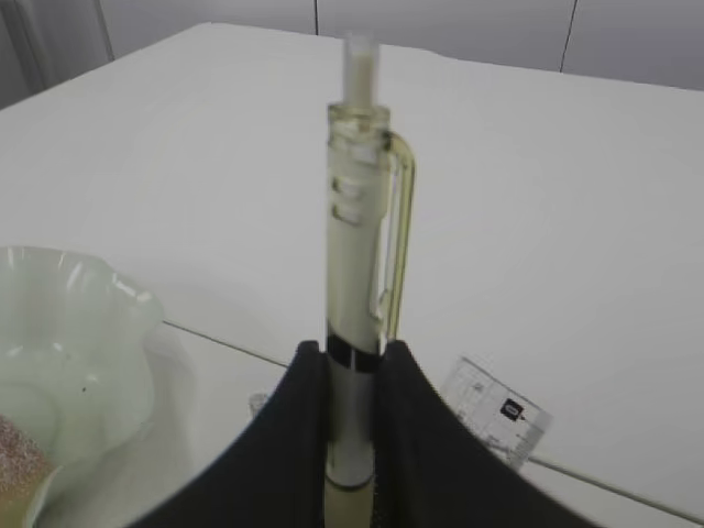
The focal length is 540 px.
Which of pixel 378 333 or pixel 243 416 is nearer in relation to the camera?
pixel 378 333

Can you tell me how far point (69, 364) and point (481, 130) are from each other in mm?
448

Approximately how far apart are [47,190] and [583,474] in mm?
488

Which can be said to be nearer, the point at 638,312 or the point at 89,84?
the point at 638,312

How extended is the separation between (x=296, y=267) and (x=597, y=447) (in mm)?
227

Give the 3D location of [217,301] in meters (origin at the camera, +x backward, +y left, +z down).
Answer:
(-0.377, 0.096, 0.041)

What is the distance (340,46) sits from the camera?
0.827 m

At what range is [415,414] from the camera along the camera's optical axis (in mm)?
86

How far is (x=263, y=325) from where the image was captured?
0.358 metres

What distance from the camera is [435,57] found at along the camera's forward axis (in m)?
0.774

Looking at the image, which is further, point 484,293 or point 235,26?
point 235,26

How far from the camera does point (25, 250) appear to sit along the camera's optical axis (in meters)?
0.338

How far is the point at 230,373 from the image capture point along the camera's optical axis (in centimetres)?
32.6

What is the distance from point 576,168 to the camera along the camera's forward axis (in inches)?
20.25

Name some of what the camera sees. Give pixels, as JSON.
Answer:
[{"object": "clear ruler", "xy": [497, 413]}]

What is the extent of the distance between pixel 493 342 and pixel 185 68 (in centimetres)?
61.4

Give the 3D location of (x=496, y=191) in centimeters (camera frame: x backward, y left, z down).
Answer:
(-48.6, -12.8, -4.6)

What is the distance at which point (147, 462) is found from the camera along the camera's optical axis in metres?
0.280
